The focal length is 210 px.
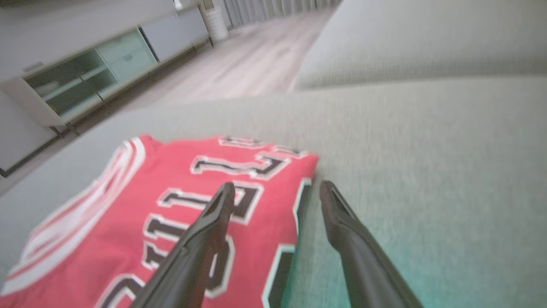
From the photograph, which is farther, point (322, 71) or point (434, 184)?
point (322, 71)

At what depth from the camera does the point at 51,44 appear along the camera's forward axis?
1.440 meters

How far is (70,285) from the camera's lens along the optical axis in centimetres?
12.5

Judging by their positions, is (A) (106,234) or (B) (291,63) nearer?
(A) (106,234)

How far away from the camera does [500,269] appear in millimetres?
86

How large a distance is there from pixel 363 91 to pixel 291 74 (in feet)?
4.043

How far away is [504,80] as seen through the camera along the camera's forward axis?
18.4 centimetres

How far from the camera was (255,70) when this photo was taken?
157.8 cm

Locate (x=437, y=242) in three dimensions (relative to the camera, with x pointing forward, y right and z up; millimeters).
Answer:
(100, 79, -35)

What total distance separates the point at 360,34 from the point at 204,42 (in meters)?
2.957

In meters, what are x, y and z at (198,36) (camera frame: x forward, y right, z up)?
(2.441, -0.881, 1.588)

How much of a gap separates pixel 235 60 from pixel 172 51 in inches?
28.89

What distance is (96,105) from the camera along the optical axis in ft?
5.330

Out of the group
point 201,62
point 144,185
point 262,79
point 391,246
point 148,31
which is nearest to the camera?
point 391,246

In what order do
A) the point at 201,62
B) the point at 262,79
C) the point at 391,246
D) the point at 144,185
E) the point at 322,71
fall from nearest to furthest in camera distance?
the point at 391,246
the point at 144,185
the point at 322,71
the point at 262,79
the point at 201,62

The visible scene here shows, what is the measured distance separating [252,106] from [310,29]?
7.452 feet

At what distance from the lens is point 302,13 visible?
2.870m

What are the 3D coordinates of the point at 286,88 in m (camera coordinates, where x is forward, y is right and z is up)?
(1.203, 0.069, 0.472)

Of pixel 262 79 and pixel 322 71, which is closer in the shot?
pixel 322 71

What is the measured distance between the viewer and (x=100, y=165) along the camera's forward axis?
267 millimetres

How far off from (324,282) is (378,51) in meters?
0.435

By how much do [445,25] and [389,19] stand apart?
12.3 centimetres

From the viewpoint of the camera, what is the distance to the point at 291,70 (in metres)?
1.387
